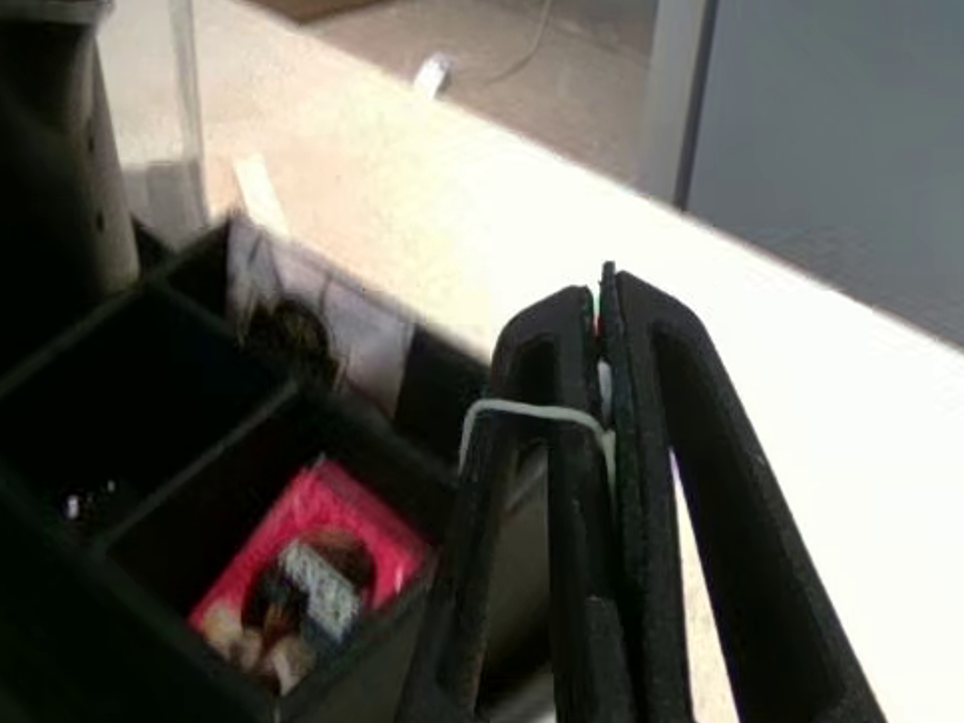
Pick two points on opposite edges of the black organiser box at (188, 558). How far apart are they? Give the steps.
Real span ≈ 12.5 cm
Opposite edges: (77, 705), (326, 376)
Apparent span = √((326 − 77)² + (705 − 376)²) = 413 px
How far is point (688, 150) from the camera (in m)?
1.90
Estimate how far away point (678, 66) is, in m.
1.86
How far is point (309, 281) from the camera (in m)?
0.41
